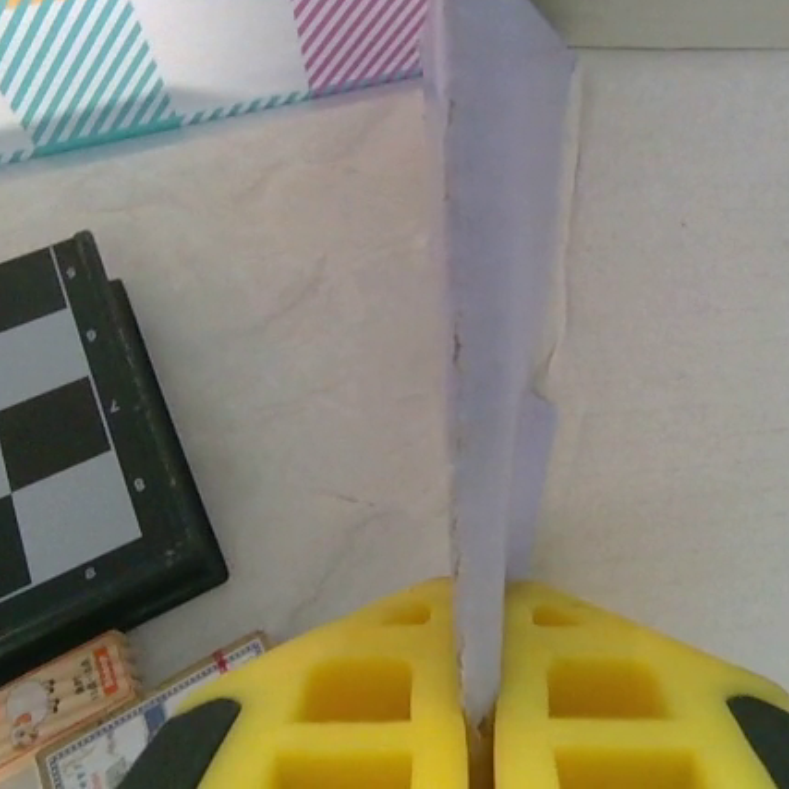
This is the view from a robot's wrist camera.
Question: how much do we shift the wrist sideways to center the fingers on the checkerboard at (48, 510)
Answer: 16.7 centimeters to the left

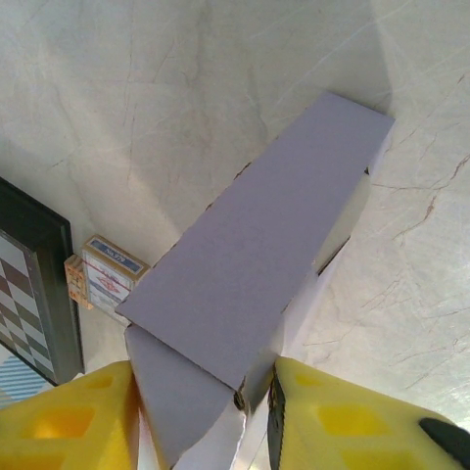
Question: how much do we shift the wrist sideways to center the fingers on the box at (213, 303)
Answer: 0.2 centimeters to the right

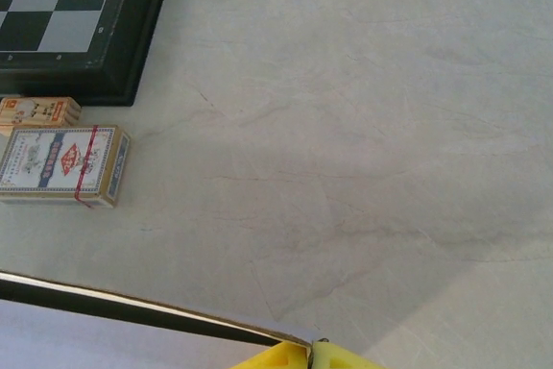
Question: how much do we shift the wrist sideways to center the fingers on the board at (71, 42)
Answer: 17.6 centimeters to the left

